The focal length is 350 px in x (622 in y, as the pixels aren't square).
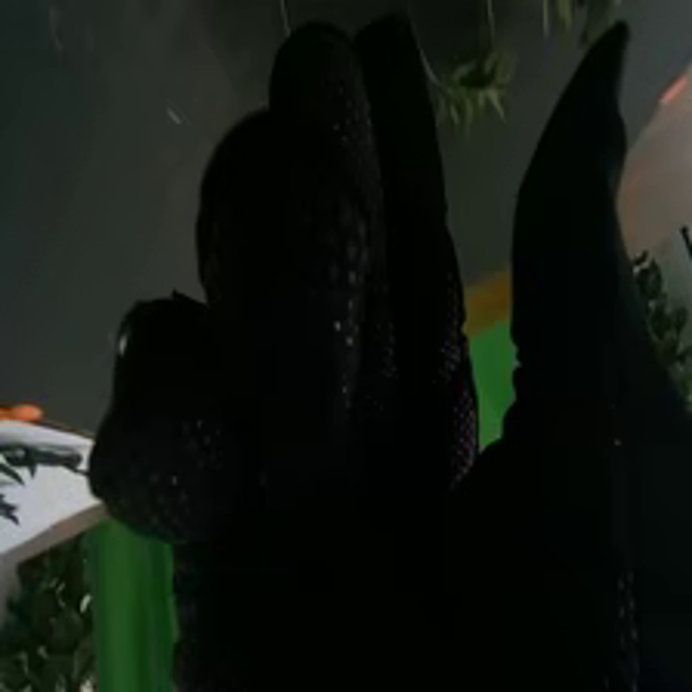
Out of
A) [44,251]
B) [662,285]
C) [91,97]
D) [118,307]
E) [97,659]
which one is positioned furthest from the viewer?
[662,285]

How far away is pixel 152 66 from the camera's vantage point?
114 mm

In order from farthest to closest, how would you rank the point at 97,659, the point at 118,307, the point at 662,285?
the point at 662,285 → the point at 97,659 → the point at 118,307

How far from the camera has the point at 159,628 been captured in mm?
1280

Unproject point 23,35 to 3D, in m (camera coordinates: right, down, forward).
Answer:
(-0.091, -0.048, 0.097)

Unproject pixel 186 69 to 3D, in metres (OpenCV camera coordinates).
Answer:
(-0.055, -0.052, 0.118)

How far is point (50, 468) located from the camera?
0.280 metres

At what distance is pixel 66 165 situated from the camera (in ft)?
0.410

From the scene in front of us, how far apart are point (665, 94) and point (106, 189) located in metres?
0.311

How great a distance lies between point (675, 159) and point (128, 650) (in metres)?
1.617

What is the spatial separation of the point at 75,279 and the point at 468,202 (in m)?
0.219

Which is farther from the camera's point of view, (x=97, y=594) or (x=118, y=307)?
(x=97, y=594)

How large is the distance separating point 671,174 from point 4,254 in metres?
0.472

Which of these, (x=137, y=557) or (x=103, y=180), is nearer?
(x=103, y=180)

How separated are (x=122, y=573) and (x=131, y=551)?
0.051 m

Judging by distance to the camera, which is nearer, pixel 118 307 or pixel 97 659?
pixel 118 307

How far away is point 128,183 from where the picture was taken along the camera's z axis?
0.139 meters

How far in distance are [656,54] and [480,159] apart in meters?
0.095

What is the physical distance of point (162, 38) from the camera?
0.359ft

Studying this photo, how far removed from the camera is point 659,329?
2255 mm

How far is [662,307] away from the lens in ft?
7.306

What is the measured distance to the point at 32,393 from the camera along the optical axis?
206mm

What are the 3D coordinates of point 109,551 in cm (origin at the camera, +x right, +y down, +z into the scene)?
(-91.1, 44.4, 131.4)
